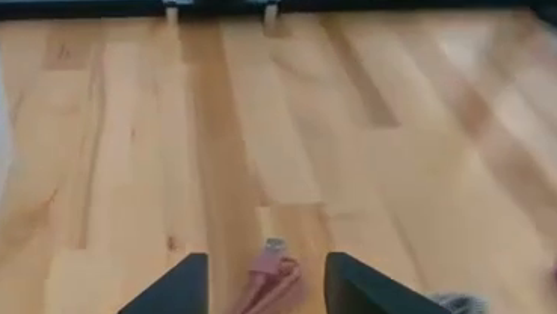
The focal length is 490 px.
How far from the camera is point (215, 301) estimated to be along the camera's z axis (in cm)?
27.1

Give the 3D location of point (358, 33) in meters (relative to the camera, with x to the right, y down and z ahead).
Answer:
(0.082, -0.129, 0.537)

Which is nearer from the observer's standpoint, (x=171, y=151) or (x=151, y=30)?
(x=171, y=151)

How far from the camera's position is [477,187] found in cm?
36.7

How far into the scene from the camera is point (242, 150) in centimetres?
37.6

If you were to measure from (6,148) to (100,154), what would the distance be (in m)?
0.066

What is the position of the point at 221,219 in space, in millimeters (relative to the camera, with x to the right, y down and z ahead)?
(-38, 41, 319)

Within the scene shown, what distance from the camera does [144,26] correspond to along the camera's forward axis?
1.694ft

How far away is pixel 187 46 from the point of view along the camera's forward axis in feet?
1.607

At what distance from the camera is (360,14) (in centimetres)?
57.6

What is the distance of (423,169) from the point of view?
378 millimetres

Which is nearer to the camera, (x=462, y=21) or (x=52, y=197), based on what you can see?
(x=52, y=197)

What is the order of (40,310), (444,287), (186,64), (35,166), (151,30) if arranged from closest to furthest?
(40,310) < (444,287) < (35,166) < (186,64) < (151,30)

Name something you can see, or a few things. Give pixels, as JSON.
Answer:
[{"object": "pink cable", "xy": [249, 313]}]

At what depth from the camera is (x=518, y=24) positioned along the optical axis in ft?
1.918

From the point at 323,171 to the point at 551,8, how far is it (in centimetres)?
40.1

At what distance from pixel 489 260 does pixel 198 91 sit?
0.263 m

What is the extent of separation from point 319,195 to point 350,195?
22 mm
